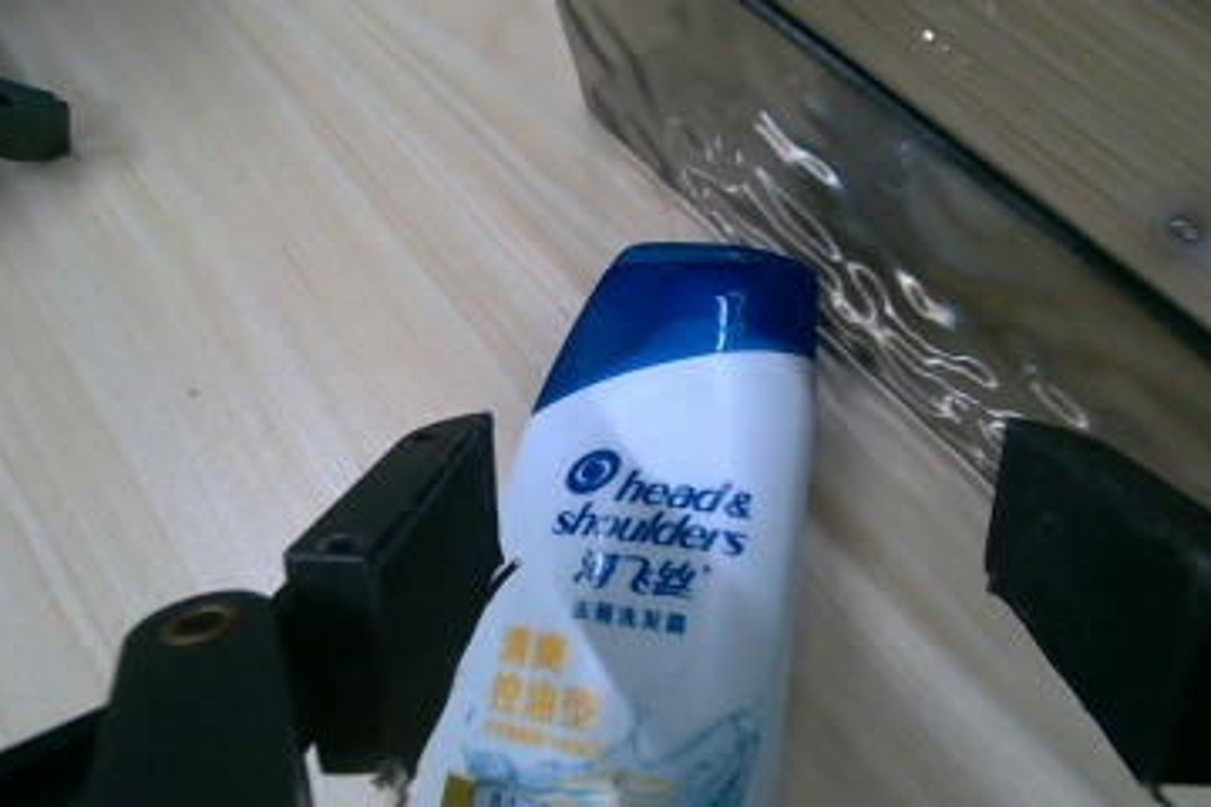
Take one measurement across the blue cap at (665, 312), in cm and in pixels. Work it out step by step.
Actual size ≈ 4.8 cm
Endpoints: (573, 330), (814, 285)
Size in the image = √((814 − 573)² + (330 − 285)²) = 245 px
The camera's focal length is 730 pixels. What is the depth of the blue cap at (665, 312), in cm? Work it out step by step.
Distance = focal length × actual size ÷ size in the image = 730 × 4.8 ÷ 245 = 14.3 cm
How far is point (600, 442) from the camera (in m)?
0.129
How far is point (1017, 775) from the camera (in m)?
0.137
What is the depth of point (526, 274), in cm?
17.9
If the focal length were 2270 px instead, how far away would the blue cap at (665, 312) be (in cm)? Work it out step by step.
Distance = focal length × actual size ÷ size in the image = 2270 × 4.8 ÷ 245 = 44.5 cm
